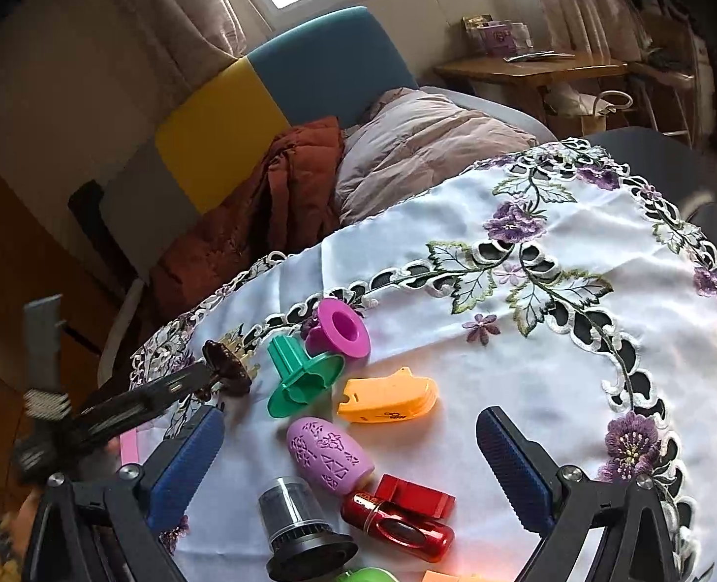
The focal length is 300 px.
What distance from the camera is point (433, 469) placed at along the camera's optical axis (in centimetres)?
16.6

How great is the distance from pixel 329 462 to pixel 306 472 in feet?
0.072

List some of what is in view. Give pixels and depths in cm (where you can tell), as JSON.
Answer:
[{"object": "green spool", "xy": [302, 373], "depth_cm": 22.1}, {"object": "white embroidered tablecloth", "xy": [523, 368], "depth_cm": 18.2}, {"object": "lilac patterned cap", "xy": [327, 457], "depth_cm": 17.5}, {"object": "wooden side table", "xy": [539, 71]}, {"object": "magenta spool", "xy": [339, 330], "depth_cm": 25.2}]

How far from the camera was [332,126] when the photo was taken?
23.90 inches

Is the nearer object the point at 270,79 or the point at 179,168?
the point at 270,79

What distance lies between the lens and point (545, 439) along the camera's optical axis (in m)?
0.144

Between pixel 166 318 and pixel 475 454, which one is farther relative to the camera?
pixel 166 318

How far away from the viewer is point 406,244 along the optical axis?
1.036ft

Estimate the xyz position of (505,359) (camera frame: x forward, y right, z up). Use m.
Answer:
(0.193, 0.105, -0.047)

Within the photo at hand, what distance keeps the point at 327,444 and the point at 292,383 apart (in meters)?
0.058

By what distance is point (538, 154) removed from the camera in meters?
0.316

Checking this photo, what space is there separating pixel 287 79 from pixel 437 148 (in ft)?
1.733

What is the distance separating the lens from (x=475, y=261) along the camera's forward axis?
262mm

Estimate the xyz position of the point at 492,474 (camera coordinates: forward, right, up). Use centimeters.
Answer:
(14.6, 8.4, -11.0)

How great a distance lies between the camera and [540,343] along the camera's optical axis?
7.37 inches

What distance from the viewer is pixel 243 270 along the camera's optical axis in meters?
0.593

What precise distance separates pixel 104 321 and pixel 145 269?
0.540 metres

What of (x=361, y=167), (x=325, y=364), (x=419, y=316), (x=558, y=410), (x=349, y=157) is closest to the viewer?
(x=558, y=410)
